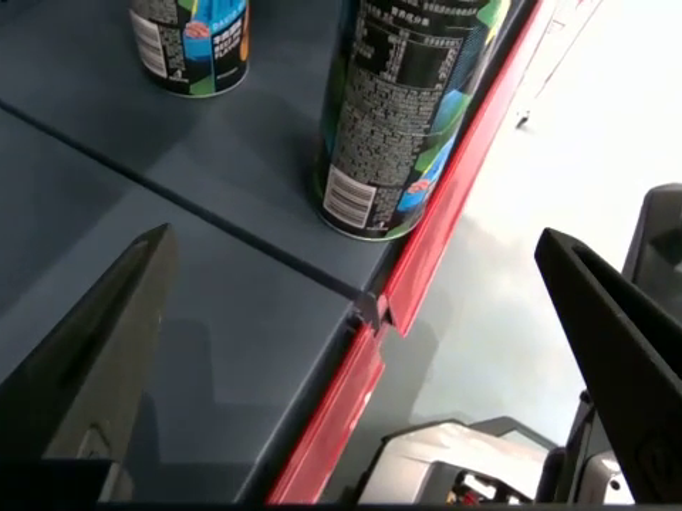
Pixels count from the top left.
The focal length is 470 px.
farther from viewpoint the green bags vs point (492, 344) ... no green bags visible
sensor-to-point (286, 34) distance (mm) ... 332
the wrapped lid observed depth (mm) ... not in frame
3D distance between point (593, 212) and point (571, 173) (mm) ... 163
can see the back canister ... YES
